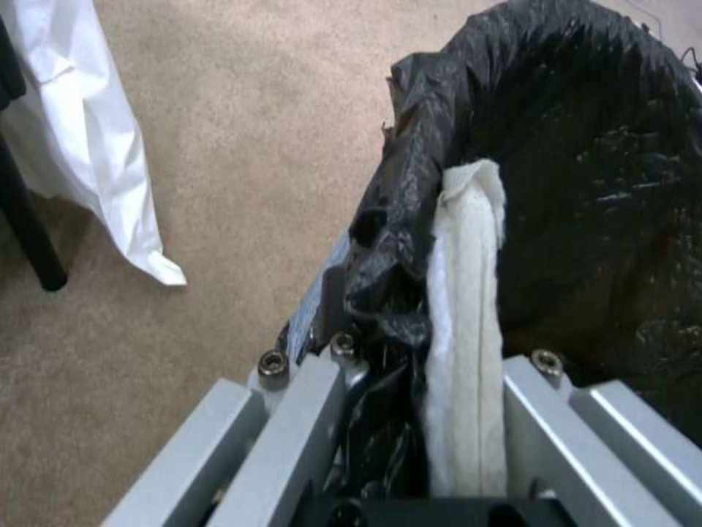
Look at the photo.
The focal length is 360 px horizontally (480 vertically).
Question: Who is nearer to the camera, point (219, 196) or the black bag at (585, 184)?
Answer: black bag at (585, 184)

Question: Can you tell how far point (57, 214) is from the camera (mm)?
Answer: 468

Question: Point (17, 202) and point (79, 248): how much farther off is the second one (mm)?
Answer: 100

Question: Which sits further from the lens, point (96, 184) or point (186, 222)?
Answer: point (186, 222)

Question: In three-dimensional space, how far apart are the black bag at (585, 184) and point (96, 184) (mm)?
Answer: 415

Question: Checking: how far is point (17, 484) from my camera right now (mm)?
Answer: 332

